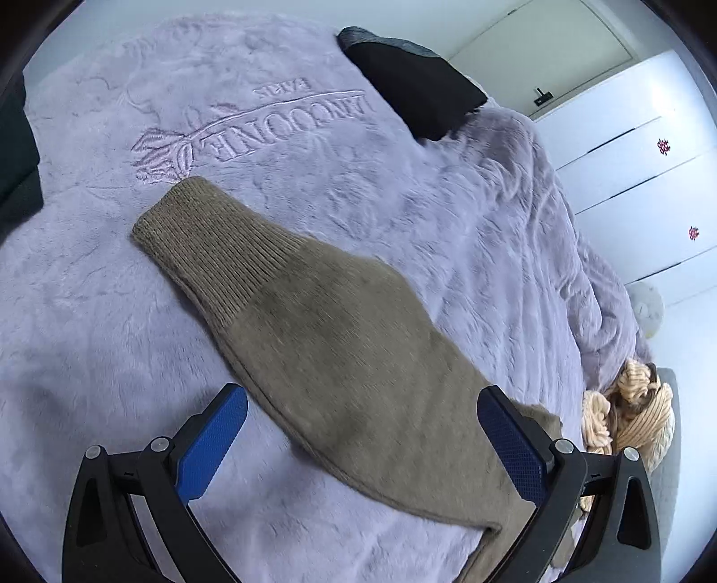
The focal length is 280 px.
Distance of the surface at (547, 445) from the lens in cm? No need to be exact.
Approximately 6 cm.
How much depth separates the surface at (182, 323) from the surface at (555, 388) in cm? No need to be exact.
Approximately 25 cm.
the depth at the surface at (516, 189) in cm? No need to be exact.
Approximately 33 cm.
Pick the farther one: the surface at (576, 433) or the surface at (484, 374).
The surface at (576, 433).
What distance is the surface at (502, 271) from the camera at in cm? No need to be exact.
Approximately 28 cm.
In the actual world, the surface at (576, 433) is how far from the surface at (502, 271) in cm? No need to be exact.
Approximately 50 cm.
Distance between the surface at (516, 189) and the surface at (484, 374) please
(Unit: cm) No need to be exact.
Approximately 28 cm.
